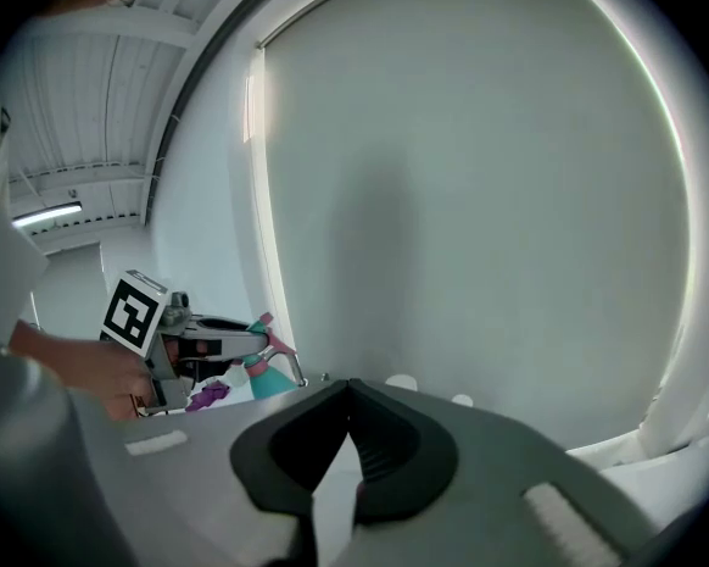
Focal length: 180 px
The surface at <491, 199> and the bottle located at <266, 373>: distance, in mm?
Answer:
About 546 mm
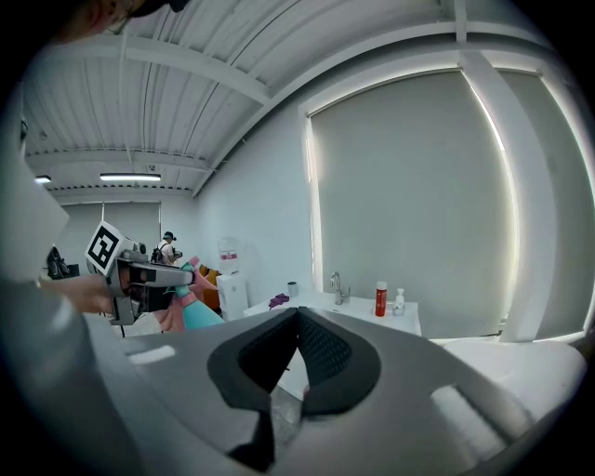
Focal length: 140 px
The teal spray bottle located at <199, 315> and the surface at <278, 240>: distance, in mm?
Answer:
About 1168 mm
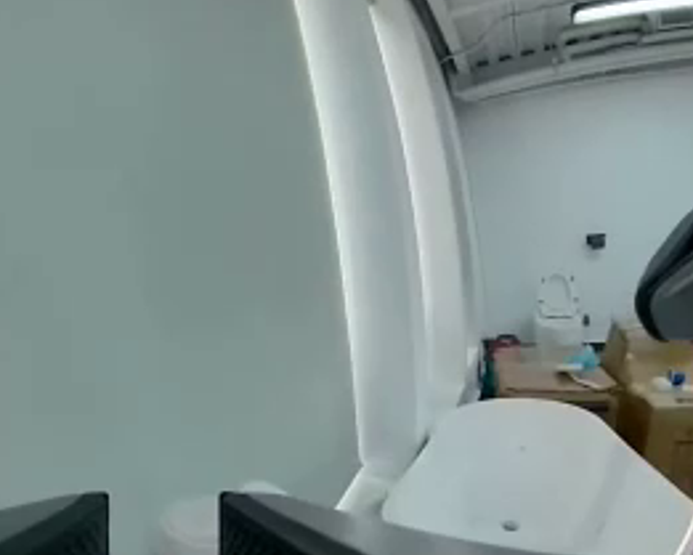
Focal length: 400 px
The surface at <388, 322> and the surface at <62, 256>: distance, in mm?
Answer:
About 941 mm
